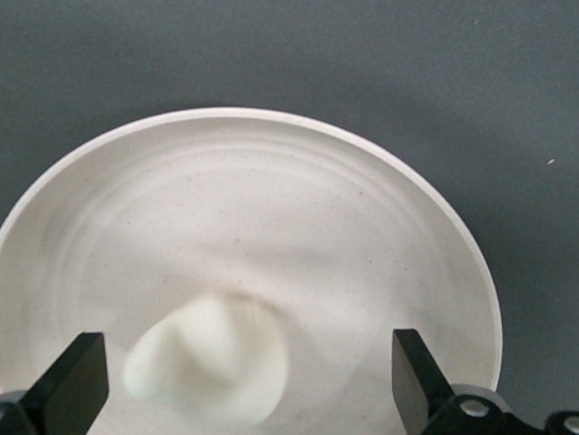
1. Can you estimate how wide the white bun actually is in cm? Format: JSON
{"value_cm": 6.6}
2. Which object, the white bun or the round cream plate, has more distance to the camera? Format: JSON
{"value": "white bun"}
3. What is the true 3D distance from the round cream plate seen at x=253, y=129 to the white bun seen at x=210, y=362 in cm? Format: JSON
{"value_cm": 10.8}
